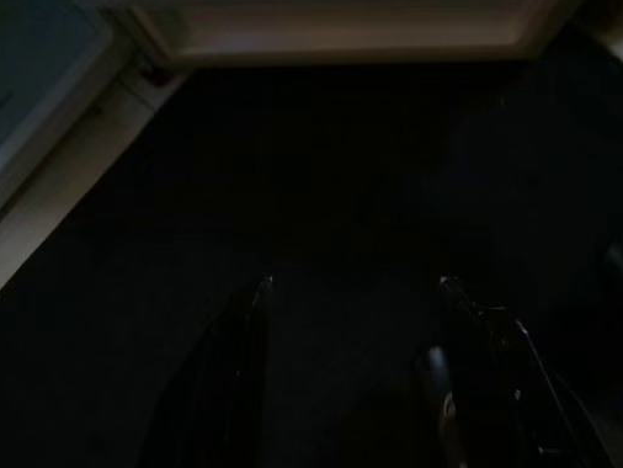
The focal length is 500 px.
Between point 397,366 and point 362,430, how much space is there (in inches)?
3.50

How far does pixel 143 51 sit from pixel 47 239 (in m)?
0.286

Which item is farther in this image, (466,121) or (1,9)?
(466,121)

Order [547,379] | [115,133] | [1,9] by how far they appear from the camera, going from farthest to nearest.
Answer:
[115,133] → [1,9] → [547,379]

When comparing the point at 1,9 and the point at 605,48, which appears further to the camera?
the point at 605,48

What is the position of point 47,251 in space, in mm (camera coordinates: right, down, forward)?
(-360, 24, 679)

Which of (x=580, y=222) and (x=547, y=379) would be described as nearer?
(x=547, y=379)

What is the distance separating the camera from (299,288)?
64.6 cm

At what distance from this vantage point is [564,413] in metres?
0.069

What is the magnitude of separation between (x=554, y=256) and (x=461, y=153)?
17.8 cm

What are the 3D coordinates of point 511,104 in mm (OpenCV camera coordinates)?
(267, -173, 657)

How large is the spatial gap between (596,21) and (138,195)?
0.659 m

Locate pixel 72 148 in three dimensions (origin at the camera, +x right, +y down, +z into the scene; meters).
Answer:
(-0.333, -0.119, 0.692)

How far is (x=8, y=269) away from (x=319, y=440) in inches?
18.69

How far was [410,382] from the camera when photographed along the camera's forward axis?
0.620m

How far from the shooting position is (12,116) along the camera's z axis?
1.980 ft

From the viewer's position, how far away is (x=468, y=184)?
2.131 feet

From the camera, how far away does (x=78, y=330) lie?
26.08 inches

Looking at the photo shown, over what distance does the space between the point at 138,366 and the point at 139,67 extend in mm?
407

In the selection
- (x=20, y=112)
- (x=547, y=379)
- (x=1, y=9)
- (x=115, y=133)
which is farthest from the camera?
(x=115, y=133)

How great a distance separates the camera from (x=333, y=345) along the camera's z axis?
633 mm

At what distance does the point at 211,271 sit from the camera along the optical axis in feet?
2.168

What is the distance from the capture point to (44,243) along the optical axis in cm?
68.0
